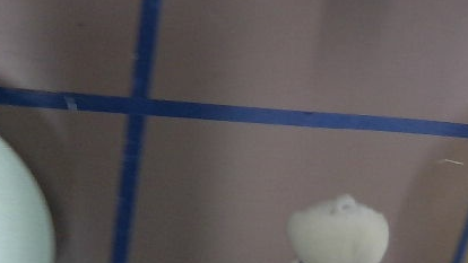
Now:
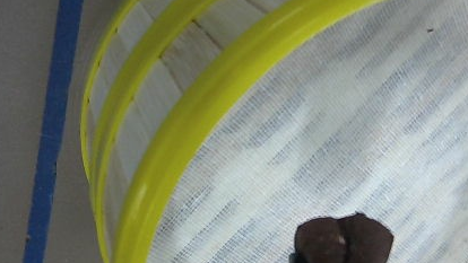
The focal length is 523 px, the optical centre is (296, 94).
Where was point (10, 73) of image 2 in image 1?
[443, 237]
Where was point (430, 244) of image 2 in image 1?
out of view
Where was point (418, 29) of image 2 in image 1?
out of view
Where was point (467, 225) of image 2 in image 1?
out of view
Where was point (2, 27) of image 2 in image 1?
[445, 211]
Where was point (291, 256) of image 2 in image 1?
on the gripper
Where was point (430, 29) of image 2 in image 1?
out of view
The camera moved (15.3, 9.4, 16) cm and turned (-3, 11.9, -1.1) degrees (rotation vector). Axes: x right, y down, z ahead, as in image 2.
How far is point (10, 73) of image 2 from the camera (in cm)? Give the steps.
In image 1: (443, 237)
Lens distortion: small
Without the rotation = (443, 237) rotated by (3, -11.9, 1.1) degrees = (327, 205)
Shift in x = 327 - 10 = 317 px
Pixels from centre = 327 - 296 = 31 px
Depth = (focal length * move right - pixels from centre * move ahead) / shift = (523 * 15.3 - 31 * 16) / 317 = (8001.9 - 496) / 317 = 7505.9 / 317 = 23.7 cm
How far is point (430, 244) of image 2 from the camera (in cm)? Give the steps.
In image 1: out of view, so can't triangulate
Depth ~ 27.7 cm
